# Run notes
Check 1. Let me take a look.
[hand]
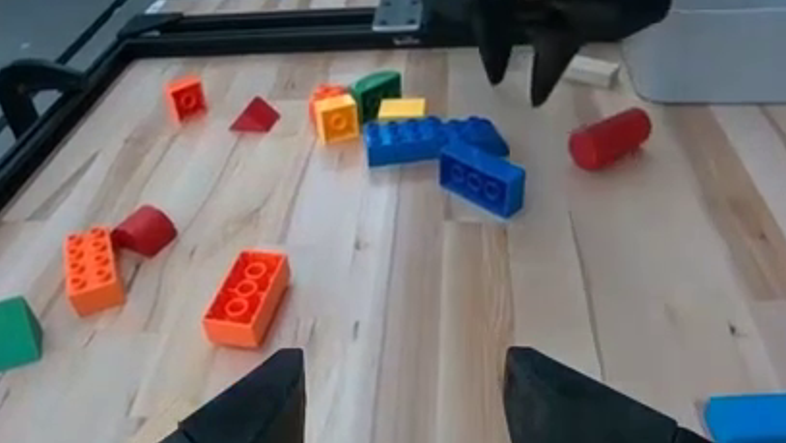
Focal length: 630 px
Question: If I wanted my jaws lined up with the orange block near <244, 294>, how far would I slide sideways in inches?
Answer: left by 2.8

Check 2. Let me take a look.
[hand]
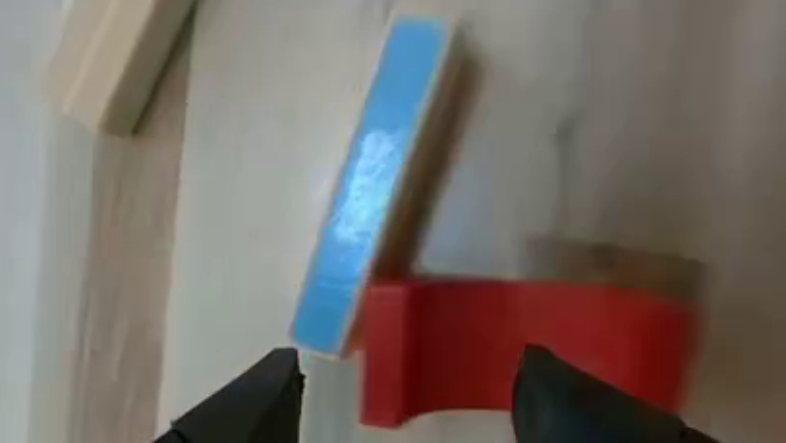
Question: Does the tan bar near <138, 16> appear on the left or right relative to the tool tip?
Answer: left

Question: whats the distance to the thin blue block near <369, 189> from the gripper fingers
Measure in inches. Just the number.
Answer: 1.6

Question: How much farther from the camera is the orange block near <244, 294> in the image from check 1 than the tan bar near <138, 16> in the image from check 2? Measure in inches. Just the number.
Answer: 8.9

